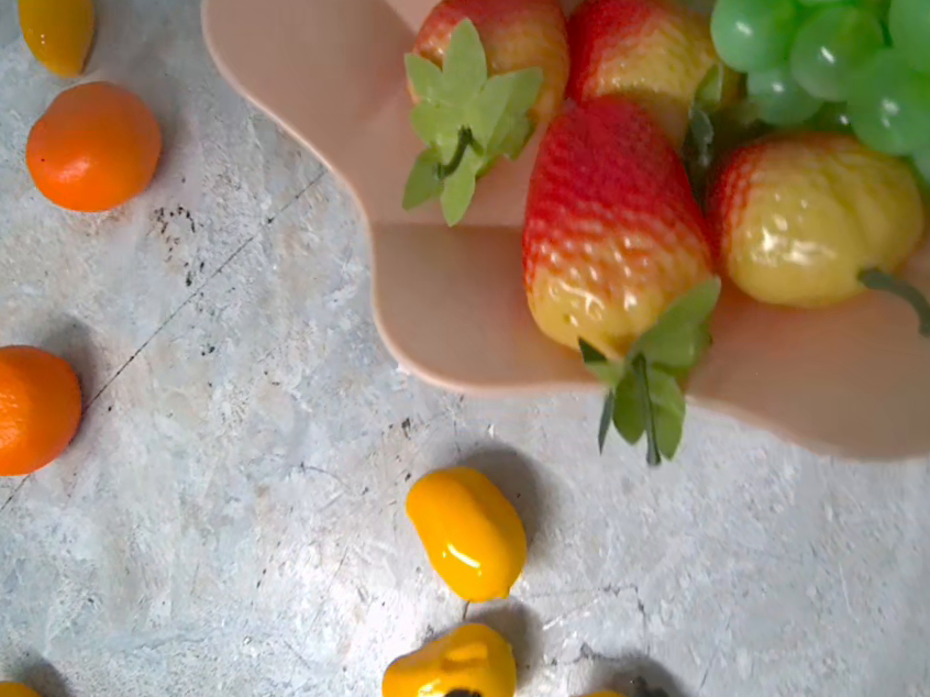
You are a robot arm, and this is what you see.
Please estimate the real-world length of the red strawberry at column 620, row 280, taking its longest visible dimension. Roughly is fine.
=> 3 inches.
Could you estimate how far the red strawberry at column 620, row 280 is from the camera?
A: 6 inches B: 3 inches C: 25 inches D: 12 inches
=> A
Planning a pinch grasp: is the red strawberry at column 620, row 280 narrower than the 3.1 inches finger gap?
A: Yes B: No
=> A
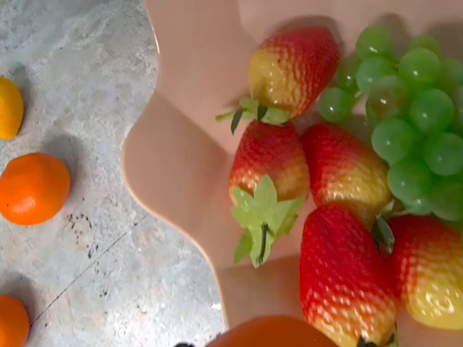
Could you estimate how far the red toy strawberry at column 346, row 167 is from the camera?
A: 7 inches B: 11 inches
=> A
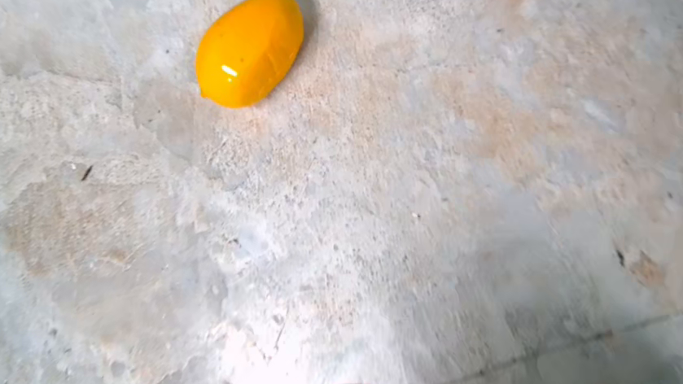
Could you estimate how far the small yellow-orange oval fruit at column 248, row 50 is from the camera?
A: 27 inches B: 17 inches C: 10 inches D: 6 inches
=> D
